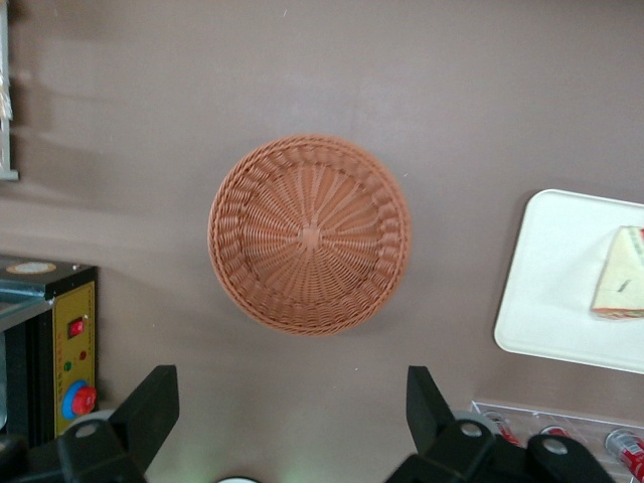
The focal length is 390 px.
What's the depth to point (481,391)?
Approximately 65.4 centimetres.

Checking: how far is point (232,290) from my camera right now?
57.9 centimetres or so.

Find the depth of point (588,419).
Roughly 65.5 centimetres.

Give me the depth of point (518,146).
Somewhere near 58.3 centimetres.

How far into the scene is point (78,18), counting from the camera?
It's roughly 57.4 centimetres from the lens.

Depth to point (151,201), please.
61.8 centimetres or so.

What's the z-distance of point (189,282) from the camera?
Depth: 63.9 centimetres.

